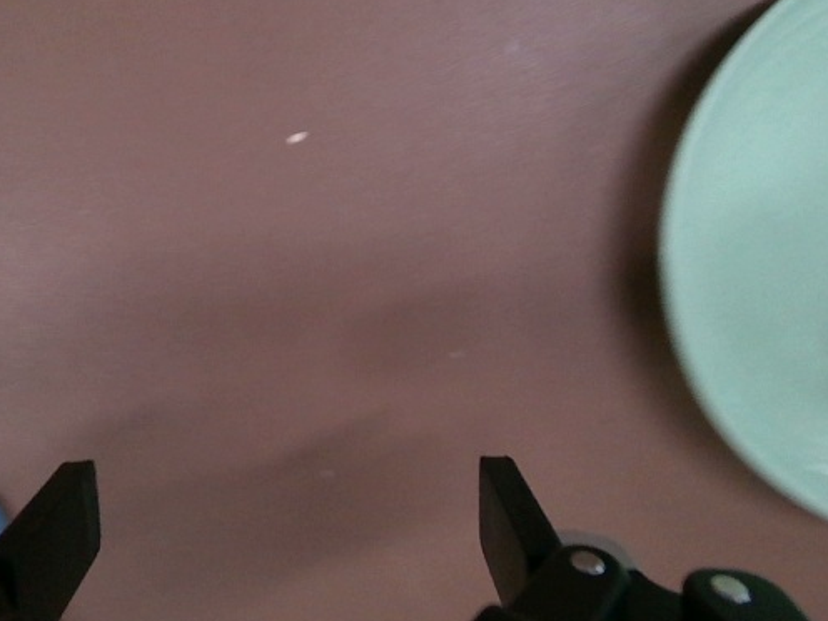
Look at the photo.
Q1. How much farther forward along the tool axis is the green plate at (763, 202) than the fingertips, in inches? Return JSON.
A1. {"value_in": 2.5}

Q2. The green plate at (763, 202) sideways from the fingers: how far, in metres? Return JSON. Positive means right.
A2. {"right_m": 0.160}

